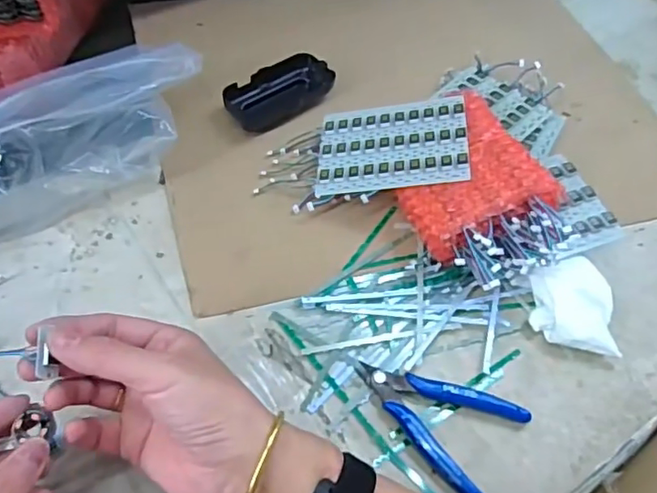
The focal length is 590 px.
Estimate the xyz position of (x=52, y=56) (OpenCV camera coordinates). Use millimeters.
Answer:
(-269, -185, 569)

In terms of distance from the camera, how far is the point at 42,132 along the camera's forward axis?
0.434m

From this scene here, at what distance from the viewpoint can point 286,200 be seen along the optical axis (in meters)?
0.519

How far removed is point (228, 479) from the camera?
311 mm

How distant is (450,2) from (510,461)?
59.9 centimetres

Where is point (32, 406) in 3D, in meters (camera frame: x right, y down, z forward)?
(-0.159, 0.086, 0.315)

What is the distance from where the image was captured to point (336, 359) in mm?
443

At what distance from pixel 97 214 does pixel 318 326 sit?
8.27 inches

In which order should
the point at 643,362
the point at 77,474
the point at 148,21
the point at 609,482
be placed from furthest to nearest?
the point at 148,21 → the point at 643,362 → the point at 609,482 → the point at 77,474

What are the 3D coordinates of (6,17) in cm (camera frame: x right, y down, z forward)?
(-28.6, -20.3, 51.9)

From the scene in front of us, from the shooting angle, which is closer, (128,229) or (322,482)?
(322,482)

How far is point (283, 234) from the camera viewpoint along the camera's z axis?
504 mm

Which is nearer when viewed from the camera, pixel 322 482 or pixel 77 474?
pixel 322 482

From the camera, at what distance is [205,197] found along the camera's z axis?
0.513m

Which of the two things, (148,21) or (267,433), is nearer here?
(267,433)

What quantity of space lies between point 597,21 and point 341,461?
638 millimetres

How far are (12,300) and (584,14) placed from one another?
700 mm

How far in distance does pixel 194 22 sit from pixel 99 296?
1.142ft

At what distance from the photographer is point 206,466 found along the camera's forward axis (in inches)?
12.30

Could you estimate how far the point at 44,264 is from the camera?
0.459 metres

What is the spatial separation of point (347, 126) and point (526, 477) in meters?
0.319

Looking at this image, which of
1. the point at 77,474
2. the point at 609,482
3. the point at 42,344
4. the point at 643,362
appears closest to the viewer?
the point at 42,344

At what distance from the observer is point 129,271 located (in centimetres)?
46.7
